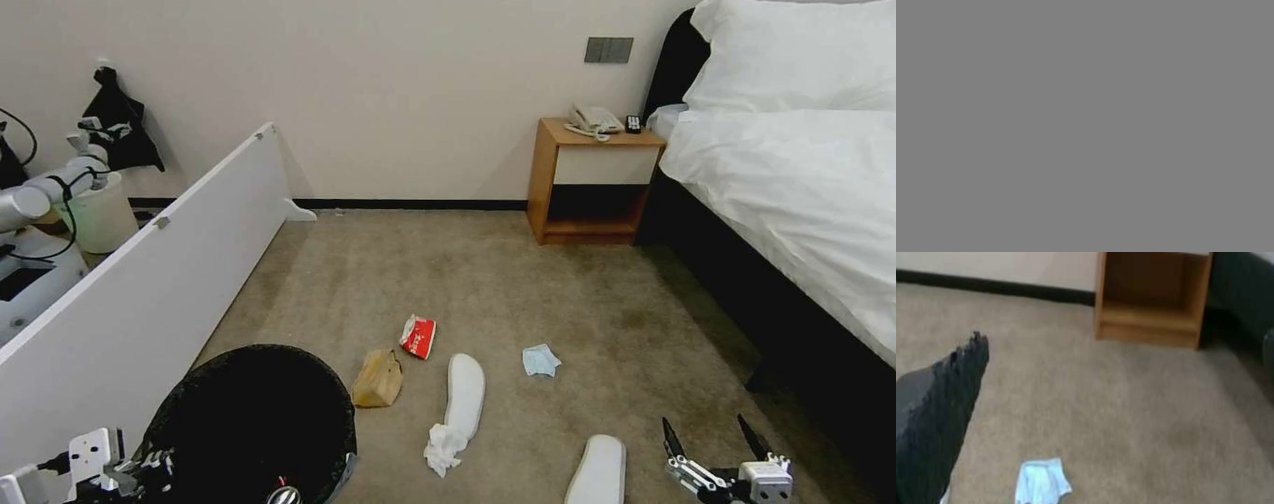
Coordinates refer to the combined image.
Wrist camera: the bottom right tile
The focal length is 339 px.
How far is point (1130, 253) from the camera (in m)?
1.439
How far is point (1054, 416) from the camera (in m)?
0.881
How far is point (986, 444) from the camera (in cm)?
76.6
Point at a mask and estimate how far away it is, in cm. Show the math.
Position in the image: (1043, 485)
Endpoints: (1017, 479), (1072, 488)
Size in the image = √((1072 - 1017)² + (488 - 479)²) = 56 px
Physical size ≈ 11.2 cm
Depth = focal length × physical size / size in the image = 339 × 11.2 / 56 = 67.8 cm
